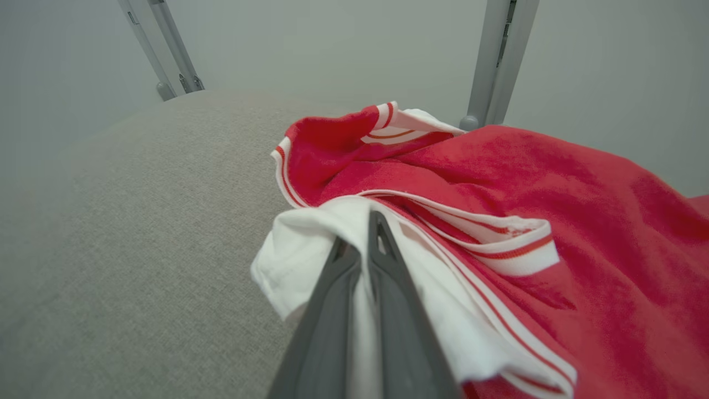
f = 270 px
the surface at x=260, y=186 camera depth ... 249 millimetres
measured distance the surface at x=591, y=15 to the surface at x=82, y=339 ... 676 millimetres
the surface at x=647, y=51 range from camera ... 376 millimetres
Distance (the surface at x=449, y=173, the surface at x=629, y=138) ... 477 millimetres
